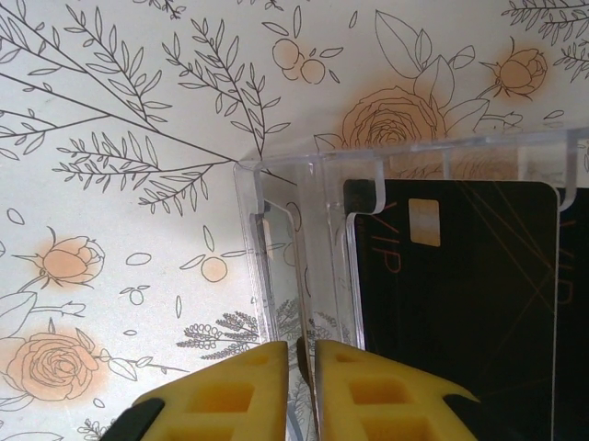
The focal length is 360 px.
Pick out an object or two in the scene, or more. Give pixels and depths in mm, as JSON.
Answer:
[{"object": "tray", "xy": [277, 188], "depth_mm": 125}, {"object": "black credit card", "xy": [460, 304], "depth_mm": 80}]

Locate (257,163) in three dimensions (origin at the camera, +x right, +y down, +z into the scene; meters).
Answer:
(-0.014, -0.019, 0.123)

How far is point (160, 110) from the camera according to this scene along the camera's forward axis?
11.5 cm

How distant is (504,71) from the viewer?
0.131m

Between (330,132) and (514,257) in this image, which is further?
(330,132)

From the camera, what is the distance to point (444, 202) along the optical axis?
3.09 inches

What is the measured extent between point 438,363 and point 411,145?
7.6cm

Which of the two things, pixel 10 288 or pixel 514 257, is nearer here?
pixel 514 257

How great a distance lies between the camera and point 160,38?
0.111 metres

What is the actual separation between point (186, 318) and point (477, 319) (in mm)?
95

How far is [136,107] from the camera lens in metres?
0.114

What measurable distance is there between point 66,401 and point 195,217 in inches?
3.23

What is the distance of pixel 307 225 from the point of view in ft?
0.405

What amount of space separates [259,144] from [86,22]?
0.063 m

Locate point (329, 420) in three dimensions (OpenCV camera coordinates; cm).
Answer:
(0.5, 3.4, 6.1)

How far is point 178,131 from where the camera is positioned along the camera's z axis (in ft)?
0.384

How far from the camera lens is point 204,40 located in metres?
0.113
